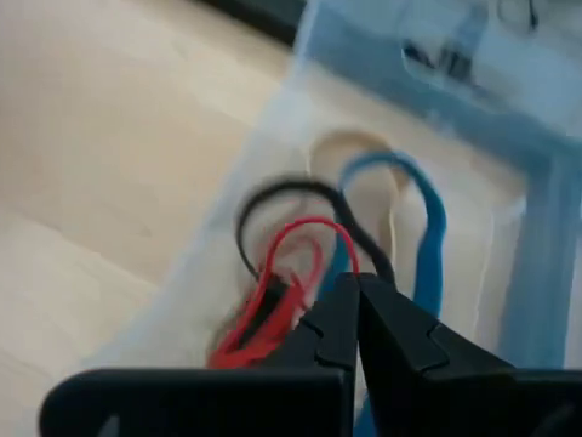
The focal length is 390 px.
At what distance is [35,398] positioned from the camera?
14.5 cm

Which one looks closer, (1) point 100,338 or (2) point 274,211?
(1) point 100,338

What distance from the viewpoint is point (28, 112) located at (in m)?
0.192

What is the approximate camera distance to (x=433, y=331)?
69mm

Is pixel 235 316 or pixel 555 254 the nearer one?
pixel 235 316

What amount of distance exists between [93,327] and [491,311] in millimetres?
178

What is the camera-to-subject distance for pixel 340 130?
0.218 meters

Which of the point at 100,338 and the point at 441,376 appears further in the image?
the point at 100,338

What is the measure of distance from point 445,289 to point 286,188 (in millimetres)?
92

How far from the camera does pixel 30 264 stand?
16.4cm

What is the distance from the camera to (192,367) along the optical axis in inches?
6.17

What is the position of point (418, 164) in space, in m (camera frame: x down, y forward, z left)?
(-0.030, 0.217, -0.072)

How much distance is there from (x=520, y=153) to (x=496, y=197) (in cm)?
3.3

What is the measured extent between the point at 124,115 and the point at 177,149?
32mm

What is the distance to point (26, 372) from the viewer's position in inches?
5.82

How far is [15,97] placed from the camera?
19.4cm

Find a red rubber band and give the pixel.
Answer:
[291,260]

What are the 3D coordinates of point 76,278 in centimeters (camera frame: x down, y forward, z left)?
(2.4, 16.4, 8.7)
